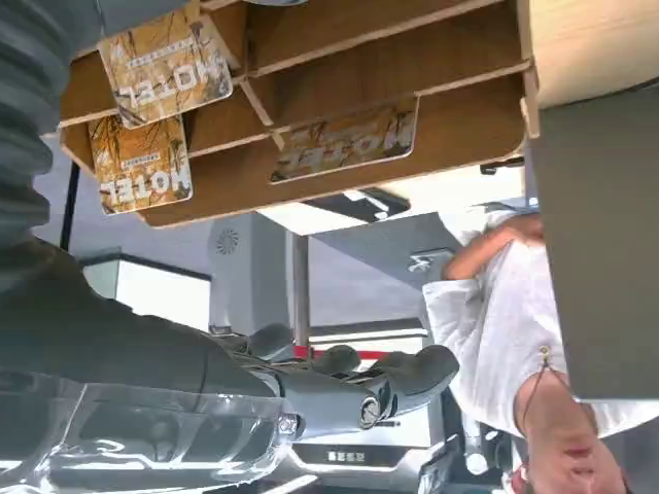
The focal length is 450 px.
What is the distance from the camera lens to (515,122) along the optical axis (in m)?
0.171

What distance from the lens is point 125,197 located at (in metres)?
0.203

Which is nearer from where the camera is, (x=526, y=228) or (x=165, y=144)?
(x=165, y=144)

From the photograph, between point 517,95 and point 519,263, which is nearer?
point 517,95

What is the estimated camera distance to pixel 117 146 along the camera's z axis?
0.203 meters

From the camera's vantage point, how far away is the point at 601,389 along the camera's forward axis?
0.237 m

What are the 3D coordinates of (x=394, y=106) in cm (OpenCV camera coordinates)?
(2.3, -5.0, 15.7)

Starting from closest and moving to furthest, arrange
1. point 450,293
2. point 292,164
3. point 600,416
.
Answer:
point 292,164
point 600,416
point 450,293

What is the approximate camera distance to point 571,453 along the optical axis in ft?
2.238

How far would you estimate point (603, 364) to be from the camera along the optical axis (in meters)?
0.242

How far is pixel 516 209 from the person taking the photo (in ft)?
3.017

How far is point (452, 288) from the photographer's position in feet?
3.438

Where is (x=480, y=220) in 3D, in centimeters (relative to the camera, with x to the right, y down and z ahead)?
(33.5, -5.8, 97.2)

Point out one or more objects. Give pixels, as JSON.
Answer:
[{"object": "box", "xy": [407, 62]}]

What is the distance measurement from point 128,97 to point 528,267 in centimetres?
91.2

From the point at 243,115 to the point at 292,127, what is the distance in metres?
0.024

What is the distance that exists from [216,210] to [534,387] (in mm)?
816

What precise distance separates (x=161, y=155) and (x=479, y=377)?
0.884 m
